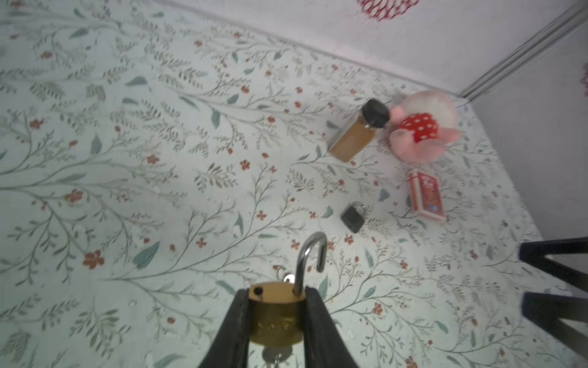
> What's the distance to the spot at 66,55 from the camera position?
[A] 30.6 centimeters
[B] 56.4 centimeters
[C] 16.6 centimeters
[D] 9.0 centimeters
A
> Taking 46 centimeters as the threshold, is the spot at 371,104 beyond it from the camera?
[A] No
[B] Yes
A
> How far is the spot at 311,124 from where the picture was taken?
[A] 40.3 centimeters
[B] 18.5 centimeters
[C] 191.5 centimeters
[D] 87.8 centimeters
A
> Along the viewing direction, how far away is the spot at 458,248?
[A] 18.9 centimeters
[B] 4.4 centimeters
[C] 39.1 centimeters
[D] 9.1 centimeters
C
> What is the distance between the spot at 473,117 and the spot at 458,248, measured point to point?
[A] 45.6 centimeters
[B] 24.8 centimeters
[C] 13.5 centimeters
A
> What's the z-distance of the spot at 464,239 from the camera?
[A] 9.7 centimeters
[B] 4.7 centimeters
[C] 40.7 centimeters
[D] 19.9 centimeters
C
